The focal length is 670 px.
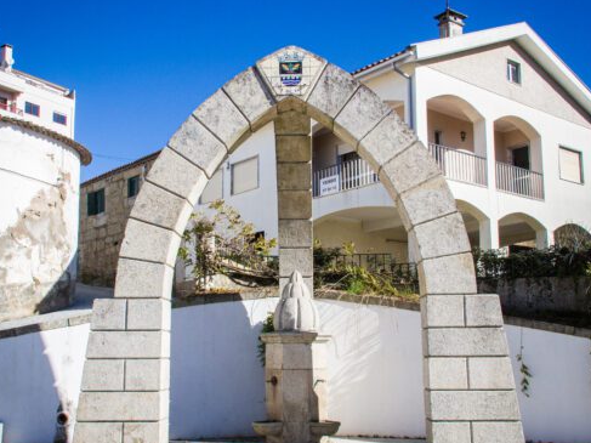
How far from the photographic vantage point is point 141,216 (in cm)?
679

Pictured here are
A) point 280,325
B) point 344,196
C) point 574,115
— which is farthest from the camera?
point 574,115

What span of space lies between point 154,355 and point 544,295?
7189 millimetres

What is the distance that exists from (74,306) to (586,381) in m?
11.1

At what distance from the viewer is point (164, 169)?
6.92 metres

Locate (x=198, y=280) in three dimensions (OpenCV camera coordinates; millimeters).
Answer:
(-1752, 1073, 12008)

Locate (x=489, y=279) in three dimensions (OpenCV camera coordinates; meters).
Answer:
(3.49, 1.05, 12.06)

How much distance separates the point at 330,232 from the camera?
754 inches

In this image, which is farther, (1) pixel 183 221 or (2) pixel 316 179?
(2) pixel 316 179

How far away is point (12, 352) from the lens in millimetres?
8857

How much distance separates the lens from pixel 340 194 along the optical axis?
17752mm

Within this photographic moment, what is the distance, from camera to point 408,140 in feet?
22.8

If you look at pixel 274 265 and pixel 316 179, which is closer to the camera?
pixel 274 265

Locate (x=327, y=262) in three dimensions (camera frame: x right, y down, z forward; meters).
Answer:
(0.64, 0.84, 13.63)

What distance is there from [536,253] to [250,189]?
10430 mm

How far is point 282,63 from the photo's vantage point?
7.26m

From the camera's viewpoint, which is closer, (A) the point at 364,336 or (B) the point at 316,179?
(A) the point at 364,336

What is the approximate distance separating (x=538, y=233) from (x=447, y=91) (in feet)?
17.1

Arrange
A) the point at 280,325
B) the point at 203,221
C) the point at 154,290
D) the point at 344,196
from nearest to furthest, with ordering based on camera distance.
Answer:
1. the point at 154,290
2. the point at 280,325
3. the point at 203,221
4. the point at 344,196

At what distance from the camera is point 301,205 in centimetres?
968

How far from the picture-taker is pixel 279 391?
29.4 feet

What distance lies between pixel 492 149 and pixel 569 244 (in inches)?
269

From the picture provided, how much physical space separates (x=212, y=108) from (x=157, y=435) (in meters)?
3.36
